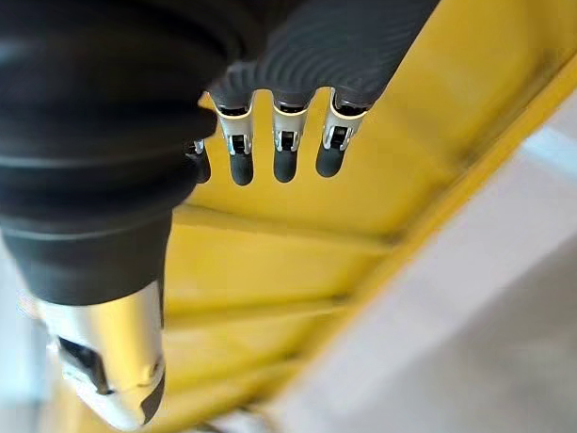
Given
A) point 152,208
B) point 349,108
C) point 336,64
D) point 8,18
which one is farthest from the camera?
point 349,108

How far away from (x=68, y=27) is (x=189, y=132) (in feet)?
0.08

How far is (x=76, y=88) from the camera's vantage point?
4.3cm

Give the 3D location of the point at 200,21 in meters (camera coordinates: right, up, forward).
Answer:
(-0.015, 0.032, 0.050)

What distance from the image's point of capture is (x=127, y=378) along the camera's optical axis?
8.1 centimetres

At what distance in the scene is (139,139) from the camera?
50 mm

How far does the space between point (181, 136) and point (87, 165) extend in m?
0.02

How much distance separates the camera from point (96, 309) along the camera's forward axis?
0.220 feet

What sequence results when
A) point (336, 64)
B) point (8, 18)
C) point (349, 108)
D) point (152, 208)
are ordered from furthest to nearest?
point (349, 108) > point (336, 64) > point (152, 208) > point (8, 18)

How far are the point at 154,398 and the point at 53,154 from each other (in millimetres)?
83

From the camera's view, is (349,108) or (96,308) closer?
(96,308)

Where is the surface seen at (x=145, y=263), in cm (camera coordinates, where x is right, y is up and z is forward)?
(-3.3, -1.1, 6.7)

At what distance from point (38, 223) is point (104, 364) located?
0.05 metres

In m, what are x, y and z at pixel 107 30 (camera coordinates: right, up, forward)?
(-0.026, 0.026, 0.042)

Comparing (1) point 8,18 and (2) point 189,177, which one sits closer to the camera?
(1) point 8,18

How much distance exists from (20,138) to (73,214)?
0.01 meters

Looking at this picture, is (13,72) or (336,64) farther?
(336,64)

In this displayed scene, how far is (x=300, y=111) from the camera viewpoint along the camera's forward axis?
0.14 meters

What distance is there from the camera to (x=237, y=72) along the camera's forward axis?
0.280 feet

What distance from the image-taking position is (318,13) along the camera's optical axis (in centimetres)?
6.7

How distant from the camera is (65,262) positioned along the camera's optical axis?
56 millimetres

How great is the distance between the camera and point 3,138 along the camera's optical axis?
0.04 metres

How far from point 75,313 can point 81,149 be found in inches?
1.68
